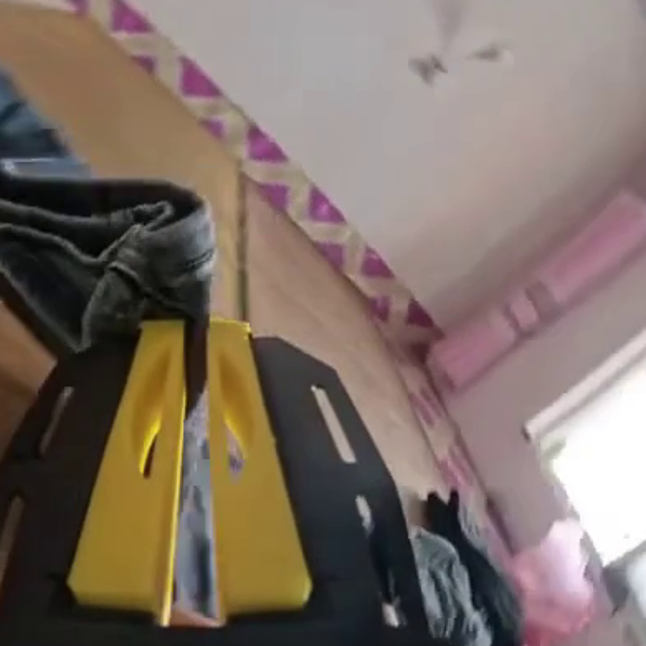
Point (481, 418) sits 322 centimeters from the camera.
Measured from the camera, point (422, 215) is 326 centimeters away.
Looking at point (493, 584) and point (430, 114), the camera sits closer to point (493, 584).
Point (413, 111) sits 285 centimeters from the camera.
